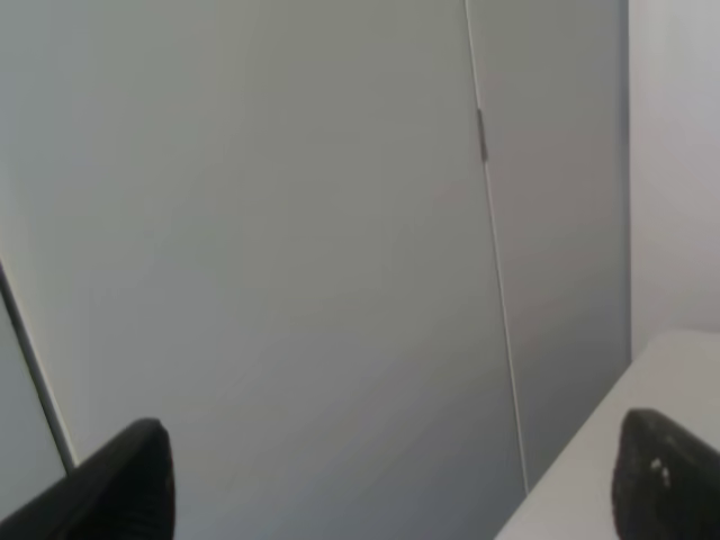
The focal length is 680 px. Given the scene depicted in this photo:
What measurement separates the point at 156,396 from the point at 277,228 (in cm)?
12.4

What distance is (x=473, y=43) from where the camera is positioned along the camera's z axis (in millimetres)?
519

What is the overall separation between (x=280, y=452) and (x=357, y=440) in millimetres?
71

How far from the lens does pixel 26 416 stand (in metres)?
0.346

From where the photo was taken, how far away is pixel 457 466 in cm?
61.6

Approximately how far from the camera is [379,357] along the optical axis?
51.5 cm

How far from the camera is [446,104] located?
51.3 cm

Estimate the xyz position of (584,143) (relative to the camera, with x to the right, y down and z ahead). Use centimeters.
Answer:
(21.3, -11.6, 64.9)

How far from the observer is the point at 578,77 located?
624mm

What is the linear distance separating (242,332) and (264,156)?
0.110 metres

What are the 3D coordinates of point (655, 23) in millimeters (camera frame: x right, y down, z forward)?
(277, -227, 645)

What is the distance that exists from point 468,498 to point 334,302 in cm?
27.5

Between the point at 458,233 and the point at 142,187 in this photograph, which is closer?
the point at 142,187

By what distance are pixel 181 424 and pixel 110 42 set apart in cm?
22.0

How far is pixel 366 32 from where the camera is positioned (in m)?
0.448

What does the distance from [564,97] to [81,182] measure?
0.433 meters

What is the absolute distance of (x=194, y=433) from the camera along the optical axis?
422 mm

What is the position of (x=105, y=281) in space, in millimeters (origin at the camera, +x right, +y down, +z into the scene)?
(-137, 8, 371)

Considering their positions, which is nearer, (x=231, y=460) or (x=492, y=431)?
(x=231, y=460)

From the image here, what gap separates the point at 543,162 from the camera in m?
0.611
